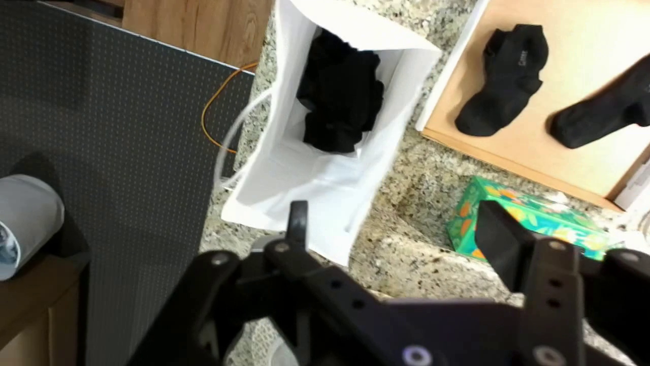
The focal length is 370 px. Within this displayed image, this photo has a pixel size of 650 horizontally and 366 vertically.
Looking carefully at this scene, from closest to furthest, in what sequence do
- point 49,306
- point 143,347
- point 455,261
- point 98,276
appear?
point 143,347, point 455,261, point 49,306, point 98,276

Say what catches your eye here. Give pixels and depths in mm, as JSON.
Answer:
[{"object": "green tissue box", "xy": [558, 219], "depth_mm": 623}, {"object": "cardboard tray", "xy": [579, 40], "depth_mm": 589}, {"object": "white bag", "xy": [315, 178], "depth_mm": 539}, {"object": "pale bin", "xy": [30, 219], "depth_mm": 1517}]

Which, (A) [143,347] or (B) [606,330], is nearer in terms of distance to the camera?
(A) [143,347]

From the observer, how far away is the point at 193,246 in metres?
1.821

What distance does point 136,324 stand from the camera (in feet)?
6.760

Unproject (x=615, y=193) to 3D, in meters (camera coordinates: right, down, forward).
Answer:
(0.528, 0.019, 0.684)

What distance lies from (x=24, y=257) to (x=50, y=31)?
90.0 centimetres

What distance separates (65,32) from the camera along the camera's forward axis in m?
1.444

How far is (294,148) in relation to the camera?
0.635m

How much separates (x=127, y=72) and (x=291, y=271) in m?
1.669

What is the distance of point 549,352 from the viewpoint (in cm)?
7.0

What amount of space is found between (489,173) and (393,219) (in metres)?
0.197

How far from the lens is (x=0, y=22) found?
1.437 meters

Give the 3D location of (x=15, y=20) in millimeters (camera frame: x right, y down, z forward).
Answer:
(-1197, -628, 1431)

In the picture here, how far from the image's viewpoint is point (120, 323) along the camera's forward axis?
2.066m

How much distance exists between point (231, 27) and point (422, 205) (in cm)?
110.2

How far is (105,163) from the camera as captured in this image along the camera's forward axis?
1.663 metres

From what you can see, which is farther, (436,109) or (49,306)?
(49,306)
